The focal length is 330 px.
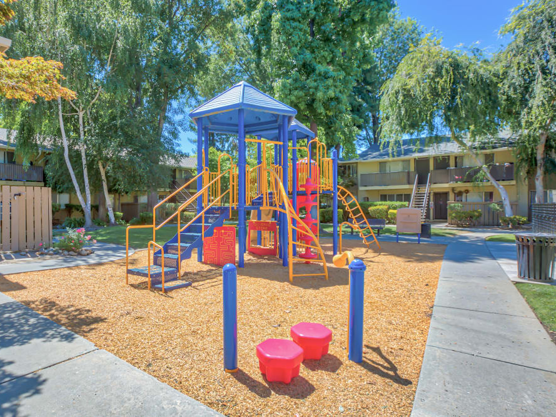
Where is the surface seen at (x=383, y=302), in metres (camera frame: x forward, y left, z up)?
(5.62, -1.81, -1.62)

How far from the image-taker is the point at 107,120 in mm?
22402

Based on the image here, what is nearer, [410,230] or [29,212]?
[29,212]

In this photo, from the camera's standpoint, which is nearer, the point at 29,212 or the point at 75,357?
the point at 75,357

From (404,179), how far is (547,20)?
13961mm

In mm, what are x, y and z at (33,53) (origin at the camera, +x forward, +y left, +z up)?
(17787, 13441, 8521)

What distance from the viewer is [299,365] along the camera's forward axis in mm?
3126

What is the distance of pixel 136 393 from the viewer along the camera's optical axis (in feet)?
9.25

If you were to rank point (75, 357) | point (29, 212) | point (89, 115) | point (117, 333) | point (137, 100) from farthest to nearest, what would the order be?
point (137, 100), point (89, 115), point (29, 212), point (117, 333), point (75, 357)

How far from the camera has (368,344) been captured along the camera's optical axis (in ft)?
13.0

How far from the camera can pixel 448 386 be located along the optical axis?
2978mm

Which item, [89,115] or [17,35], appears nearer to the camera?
[17,35]

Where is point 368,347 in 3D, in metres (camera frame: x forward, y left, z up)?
(3.87, -1.06, -1.64)

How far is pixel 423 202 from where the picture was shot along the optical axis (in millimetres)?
26226

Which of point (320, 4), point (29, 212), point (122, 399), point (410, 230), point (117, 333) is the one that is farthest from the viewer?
point (320, 4)

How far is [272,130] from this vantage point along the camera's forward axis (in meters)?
11.3

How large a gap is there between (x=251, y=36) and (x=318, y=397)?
20149 mm

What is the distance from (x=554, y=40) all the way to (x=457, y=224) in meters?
11.3

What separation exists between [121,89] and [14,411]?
68.6 feet

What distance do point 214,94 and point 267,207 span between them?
20.7 meters

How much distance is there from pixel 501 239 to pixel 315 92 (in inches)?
430

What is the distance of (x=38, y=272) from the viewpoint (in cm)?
792

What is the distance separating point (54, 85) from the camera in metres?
7.88
